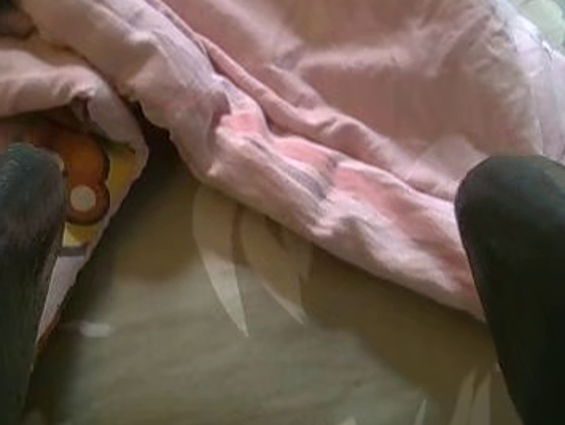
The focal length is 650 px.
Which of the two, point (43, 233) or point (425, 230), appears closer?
point (43, 233)

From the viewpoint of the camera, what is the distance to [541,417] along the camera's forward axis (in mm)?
84

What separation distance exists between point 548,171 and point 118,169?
0.145 meters

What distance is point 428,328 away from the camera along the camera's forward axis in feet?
0.672

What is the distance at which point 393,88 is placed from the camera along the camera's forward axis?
0.222 meters

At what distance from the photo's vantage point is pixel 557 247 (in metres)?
0.077

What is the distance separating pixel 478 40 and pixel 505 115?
26 millimetres

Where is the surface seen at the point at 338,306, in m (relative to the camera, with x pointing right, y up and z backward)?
(0.017, -0.029, -0.208)

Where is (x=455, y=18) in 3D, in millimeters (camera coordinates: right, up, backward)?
(56, 63, -213)

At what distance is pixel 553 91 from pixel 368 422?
12.2 cm

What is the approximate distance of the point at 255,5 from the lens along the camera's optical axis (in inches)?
9.53

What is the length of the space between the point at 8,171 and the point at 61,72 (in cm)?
11.2

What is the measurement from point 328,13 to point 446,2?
0.042m

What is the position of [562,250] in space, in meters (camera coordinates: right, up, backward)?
(0.031, -0.004, -0.076)

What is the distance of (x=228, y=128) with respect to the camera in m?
0.211

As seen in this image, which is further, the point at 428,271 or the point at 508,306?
the point at 428,271

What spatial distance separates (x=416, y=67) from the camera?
21.9 cm

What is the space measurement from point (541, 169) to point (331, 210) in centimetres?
11.7

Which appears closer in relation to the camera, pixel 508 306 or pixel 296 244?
pixel 508 306

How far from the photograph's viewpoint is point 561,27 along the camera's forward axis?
25.8 centimetres

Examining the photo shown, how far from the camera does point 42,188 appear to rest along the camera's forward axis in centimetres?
8.9
